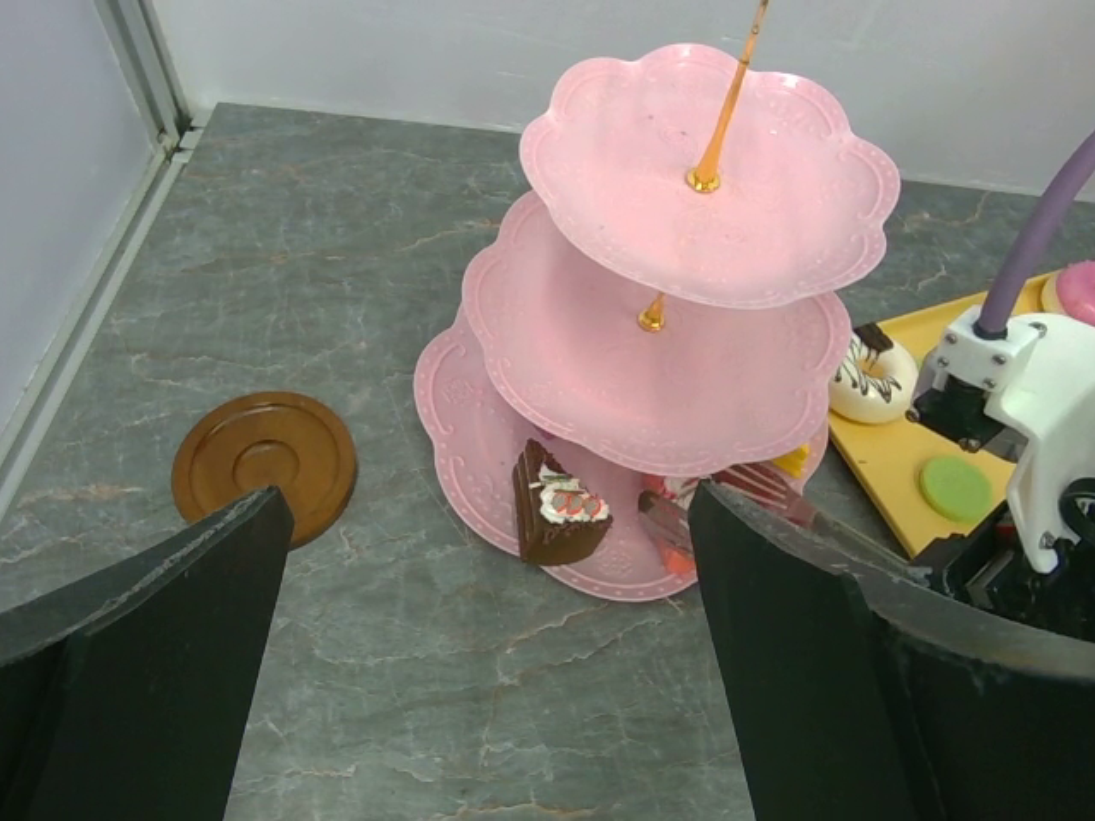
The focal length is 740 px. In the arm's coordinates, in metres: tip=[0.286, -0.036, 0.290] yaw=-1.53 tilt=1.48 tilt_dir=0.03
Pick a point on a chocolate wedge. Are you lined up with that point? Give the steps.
Chocolate wedge: pixel (556, 507)
Spot straight below the gripper: (463, 755)
Offset right in the picture ≈ 0.047 m
Offset up in the picture ≈ 0.117 m
Picture right, in the arm's axes = (cos(yaw), sin(yaw)) = (cos(-1.53), sin(-1.53)) = (0.041, -0.999)
Picture up, in the arm's axes = (-sin(yaw), cos(yaw)) = (0.999, 0.041)
Move = offset right * picture right + offset up * picture up = 0.047 * (0.041, -0.999) + 0.117 * (0.999, 0.041) = (0.119, -0.042) m
New position = tip + move = (0.286, -0.036) + (0.119, -0.042) = (0.405, -0.078) m
Length of the move = sqrt(0.119^2 + (-0.042)^2) = 0.126 m
Lined up (within 0.02 m)? 0.126 >= 0.02, so no
